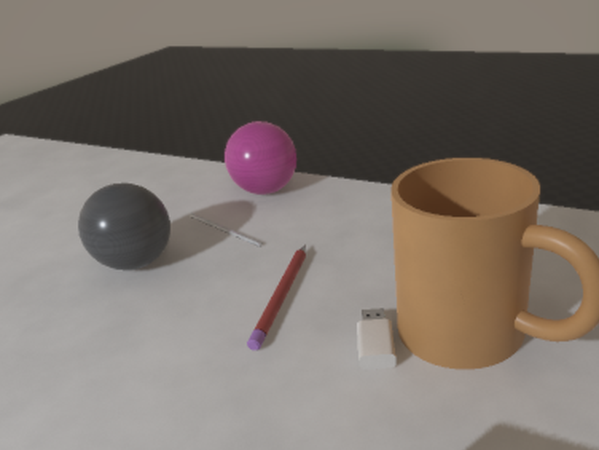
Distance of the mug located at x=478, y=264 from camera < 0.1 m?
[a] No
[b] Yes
a
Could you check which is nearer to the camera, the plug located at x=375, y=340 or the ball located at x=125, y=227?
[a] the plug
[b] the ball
a
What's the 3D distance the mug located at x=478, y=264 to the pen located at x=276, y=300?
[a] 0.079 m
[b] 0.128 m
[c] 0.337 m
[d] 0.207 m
b
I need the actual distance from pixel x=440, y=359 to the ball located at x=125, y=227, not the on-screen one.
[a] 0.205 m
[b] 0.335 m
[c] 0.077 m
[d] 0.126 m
a
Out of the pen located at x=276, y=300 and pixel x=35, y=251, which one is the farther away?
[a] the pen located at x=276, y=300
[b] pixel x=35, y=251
b
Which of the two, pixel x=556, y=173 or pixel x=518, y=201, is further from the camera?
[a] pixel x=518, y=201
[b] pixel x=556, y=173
b
